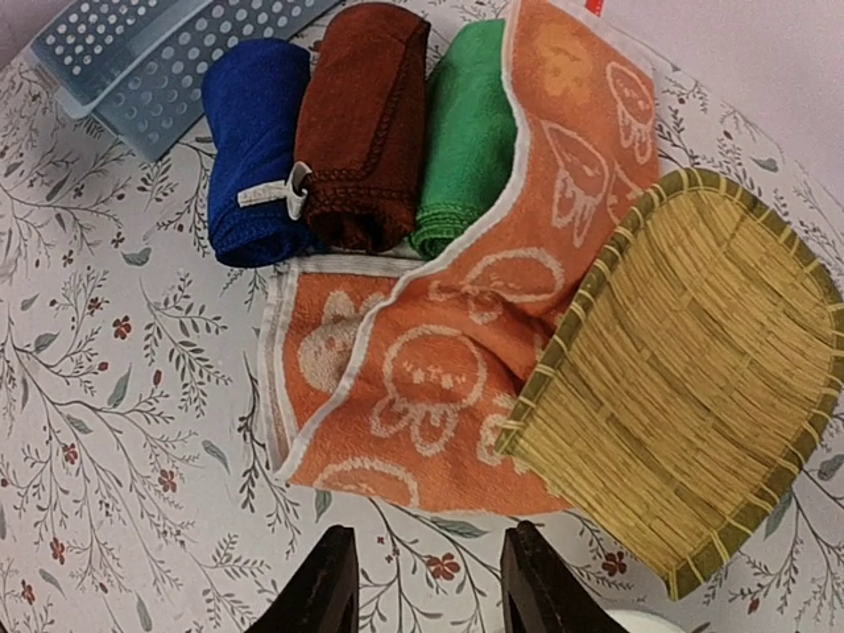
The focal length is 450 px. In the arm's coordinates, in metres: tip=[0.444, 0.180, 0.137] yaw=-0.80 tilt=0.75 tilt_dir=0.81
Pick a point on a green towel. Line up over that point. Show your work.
Green towel: pixel (470, 115)
Where the gripper would land: (439, 500)
Error right in the image ~ 0.022 m
Error up in the image ~ 0.175 m
Image right, in the arm's axes = (cos(yaw), sin(yaw)) = (cos(-0.80), sin(-0.80)) = (0.697, -0.717)
Image up, in the arm's axes = (-sin(yaw), cos(yaw)) = (0.717, 0.697)
Move = error right * image right + error up * image up = 0.022 * (0.697, -0.717) + 0.175 * (0.717, 0.697) = (0.141, 0.106) m
Goal = tip + move = (0.444, 0.180) + (0.141, 0.106) = (0.585, 0.286) m
Distance to move = sqrt(0.141**2 + 0.106**2) = 0.176 m
Lined up before the move (within 0.02 m)? 0.176 >= 0.02, so no
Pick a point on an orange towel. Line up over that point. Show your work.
Orange towel: pixel (391, 392)
Where the gripper would land: (439, 500)
Error right in the image ~ -0.021 m
Error up in the image ~ 0.050 m
Image right, in the arm's axes = (cos(yaw), sin(yaw)) = (cos(-0.80), sin(-0.80)) = (0.697, -0.717)
Image up, in the arm's axes = (-sin(yaw), cos(yaw)) = (0.717, 0.697)
Move = error right * image right + error up * image up = -0.021 * (0.697, -0.717) + 0.050 * (0.717, 0.697) = (0.021, 0.050) m
Goal = tip + move = (0.444, 0.180) + (0.021, 0.050) = (0.465, 0.230) m
Distance to move = sqrt(0.021**2 + 0.050**2) = 0.054 m
Lined up before the move (within 0.02 m)? 0.054 >= 0.02, so no
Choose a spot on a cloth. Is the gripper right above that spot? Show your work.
Cloth: pixel (361, 124)
Where the gripper would land: (439, 500)
Error right in the image ~ -0.029 m
Error up in the image ~ 0.163 m
Image right, in the arm's axes = (cos(yaw), sin(yaw)) = (cos(-0.80), sin(-0.80)) = (0.697, -0.717)
Image up, in the arm's axes = (-sin(yaw), cos(yaw)) = (0.717, 0.697)
Move = error right * image right + error up * image up = -0.029 * (0.697, -0.717) + 0.163 * (0.717, 0.697) = (0.097, 0.134) m
Goal = tip + move = (0.444, 0.180) + (0.097, 0.134) = (0.541, 0.314) m
Distance to move = sqrt(0.097**2 + 0.134**2) = 0.165 m
Lined up (within 0.02 m)? 0.165 >= 0.02, so no
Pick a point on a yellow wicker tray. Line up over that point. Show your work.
Yellow wicker tray: pixel (678, 398)
Where the gripper would land: (439, 500)
Error right in the image ~ 0.127 m
Error up in the image ~ 0.039 m
Image right, in the arm's axes = (cos(yaw), sin(yaw)) = (cos(-0.80), sin(-0.80)) = (0.697, -0.717)
Image up, in the arm's axes = (-sin(yaw), cos(yaw)) = (0.717, 0.697)
Move = error right * image right + error up * image up = 0.127 * (0.697, -0.717) + 0.039 * (0.717, 0.697) = (0.116, -0.064) m
Goal = tip + move = (0.444, 0.180) + (0.116, -0.064) = (0.560, 0.116) m
Distance to move = sqrt(0.116**2 + (-0.064)**2) = 0.132 m
Lined up before the move (within 0.02 m)? 0.132 >= 0.02, so no
